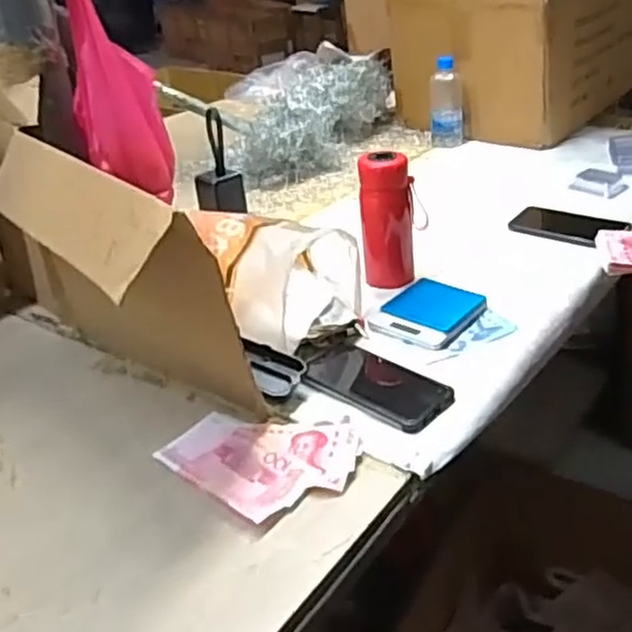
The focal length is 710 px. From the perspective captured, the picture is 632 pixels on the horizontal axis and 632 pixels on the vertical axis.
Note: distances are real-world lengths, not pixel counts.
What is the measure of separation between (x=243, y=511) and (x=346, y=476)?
9.3 centimetres

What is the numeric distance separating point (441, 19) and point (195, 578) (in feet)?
4.037

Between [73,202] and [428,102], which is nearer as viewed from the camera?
[73,202]

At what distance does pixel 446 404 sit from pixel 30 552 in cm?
39.3

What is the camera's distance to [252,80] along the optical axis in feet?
6.573

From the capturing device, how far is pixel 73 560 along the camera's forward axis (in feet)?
2.100

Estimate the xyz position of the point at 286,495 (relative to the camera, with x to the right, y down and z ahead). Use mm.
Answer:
(-22, 154, 646)

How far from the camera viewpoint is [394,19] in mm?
1503

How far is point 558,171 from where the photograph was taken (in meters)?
1.296

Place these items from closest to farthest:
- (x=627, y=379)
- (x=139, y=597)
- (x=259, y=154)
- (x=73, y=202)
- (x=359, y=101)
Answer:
(x=139, y=597)
(x=73, y=202)
(x=259, y=154)
(x=359, y=101)
(x=627, y=379)

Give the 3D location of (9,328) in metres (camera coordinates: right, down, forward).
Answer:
(-0.393, 0.011, 0.997)

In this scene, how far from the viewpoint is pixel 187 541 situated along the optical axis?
636 millimetres

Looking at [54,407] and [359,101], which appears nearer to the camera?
[54,407]

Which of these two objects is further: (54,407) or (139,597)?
(54,407)

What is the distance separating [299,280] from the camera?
2.976ft

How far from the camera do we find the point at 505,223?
1113 millimetres

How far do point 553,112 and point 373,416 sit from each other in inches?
36.37

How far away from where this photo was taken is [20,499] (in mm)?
713

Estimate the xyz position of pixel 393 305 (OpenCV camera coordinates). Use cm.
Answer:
(10.2, -1.5, 89.8)

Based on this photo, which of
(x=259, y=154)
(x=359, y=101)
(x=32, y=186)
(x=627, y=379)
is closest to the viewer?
(x=32, y=186)

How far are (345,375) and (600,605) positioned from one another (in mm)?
585

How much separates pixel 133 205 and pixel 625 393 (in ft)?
4.594

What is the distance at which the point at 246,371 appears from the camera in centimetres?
70.2
